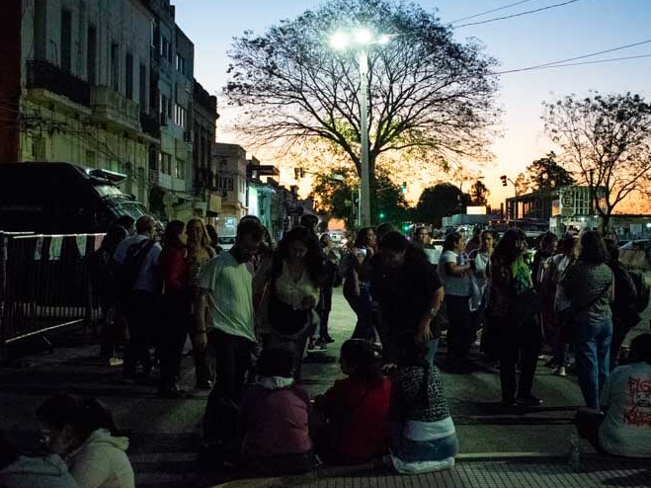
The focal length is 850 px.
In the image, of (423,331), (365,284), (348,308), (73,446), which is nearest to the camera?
(73,446)

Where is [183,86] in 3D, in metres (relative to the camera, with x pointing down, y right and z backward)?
(-9.64, -8.69, -52.33)

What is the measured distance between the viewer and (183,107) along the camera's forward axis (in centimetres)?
5242

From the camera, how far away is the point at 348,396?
19.3ft

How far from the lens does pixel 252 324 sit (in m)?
6.96

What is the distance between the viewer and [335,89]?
36.0 metres

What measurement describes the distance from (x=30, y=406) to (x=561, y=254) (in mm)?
6259

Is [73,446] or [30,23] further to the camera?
[30,23]

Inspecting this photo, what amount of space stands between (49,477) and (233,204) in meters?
73.5

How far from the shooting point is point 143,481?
229 inches

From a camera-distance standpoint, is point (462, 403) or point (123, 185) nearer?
point (462, 403)

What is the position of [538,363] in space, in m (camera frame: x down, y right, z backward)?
(1.59, 2.85, -11.29)

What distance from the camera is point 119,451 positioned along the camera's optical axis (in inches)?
160

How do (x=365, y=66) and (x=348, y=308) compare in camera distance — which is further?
(x=365, y=66)

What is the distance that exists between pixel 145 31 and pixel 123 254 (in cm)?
3447

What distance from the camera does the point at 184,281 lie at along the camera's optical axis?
29.1 ft

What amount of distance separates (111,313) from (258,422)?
6142 millimetres

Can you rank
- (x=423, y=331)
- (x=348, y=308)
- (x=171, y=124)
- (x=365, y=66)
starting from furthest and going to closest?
(x=171, y=124), (x=365, y=66), (x=348, y=308), (x=423, y=331)

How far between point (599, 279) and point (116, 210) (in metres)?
12.2

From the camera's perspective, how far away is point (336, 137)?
1477 inches

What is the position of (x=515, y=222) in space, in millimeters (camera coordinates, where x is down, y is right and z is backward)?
(-1840, 16429, -73292)

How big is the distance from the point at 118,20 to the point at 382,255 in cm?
3311

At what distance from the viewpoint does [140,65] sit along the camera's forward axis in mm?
41424
